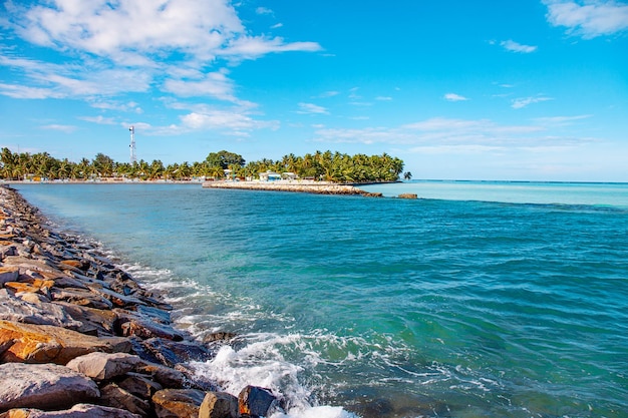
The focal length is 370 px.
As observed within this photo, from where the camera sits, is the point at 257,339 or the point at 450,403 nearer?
the point at 450,403

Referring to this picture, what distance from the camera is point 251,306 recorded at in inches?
460

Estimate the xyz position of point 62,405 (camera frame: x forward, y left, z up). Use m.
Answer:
(4.54, 3.10, -2.43)

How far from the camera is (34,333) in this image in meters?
5.67

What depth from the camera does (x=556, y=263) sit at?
693 inches

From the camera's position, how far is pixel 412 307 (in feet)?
37.6

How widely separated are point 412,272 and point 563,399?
893 cm

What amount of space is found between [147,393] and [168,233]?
22831 millimetres

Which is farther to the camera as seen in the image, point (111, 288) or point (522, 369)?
point (111, 288)

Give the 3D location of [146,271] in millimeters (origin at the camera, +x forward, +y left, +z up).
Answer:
(16391, 7447, -2773)

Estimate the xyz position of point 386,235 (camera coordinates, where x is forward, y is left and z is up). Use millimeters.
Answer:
(26422, -5227, -1874)

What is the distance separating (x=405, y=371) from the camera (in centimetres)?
785

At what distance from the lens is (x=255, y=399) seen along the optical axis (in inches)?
246

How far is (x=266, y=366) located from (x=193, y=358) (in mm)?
1652

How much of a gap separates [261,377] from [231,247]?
14.4m

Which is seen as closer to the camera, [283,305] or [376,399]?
[376,399]

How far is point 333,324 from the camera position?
405 inches

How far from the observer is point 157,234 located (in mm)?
26453

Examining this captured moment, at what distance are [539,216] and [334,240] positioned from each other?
28.3 metres

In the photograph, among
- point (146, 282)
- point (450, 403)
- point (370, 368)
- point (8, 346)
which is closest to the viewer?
point (8, 346)

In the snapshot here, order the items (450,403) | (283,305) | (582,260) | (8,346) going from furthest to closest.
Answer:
(582,260) > (283,305) > (450,403) > (8,346)

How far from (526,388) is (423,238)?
18228mm

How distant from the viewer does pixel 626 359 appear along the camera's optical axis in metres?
8.27
